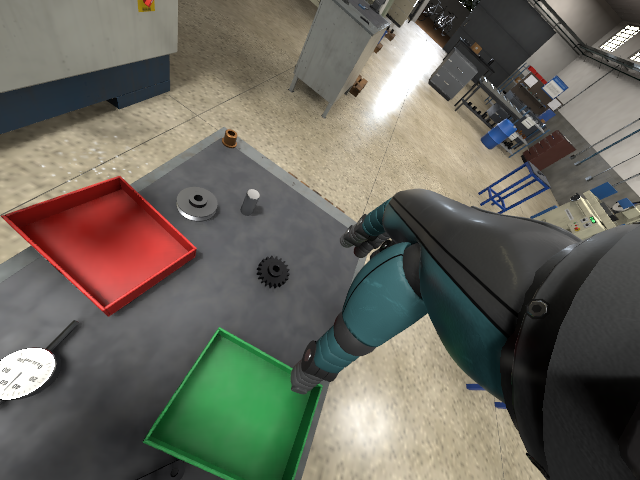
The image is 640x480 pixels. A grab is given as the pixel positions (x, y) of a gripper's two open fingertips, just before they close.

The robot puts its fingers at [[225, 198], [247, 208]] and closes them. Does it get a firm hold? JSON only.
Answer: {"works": false, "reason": "finger_hits_object"}

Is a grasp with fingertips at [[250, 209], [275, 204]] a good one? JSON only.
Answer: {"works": false, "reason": "slips"}

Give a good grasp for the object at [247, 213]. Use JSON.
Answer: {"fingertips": [[239, 197], [260, 206]]}

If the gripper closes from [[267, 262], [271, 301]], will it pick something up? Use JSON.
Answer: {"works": false, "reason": "finger_hits_object"}

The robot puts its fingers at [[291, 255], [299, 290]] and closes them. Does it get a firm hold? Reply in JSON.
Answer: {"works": false, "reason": "misses"}

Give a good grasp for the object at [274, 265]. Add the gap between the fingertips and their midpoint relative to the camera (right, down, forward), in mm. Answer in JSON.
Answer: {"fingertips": [[258, 259], [288, 285]], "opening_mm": 90, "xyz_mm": [-106, 74, 535]}

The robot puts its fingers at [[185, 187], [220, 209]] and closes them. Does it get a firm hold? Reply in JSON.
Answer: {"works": true}

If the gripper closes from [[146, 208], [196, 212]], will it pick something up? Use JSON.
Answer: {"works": false, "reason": "finger_hits_object"}

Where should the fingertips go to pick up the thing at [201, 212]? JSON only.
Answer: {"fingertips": [[173, 200], [218, 208]]}

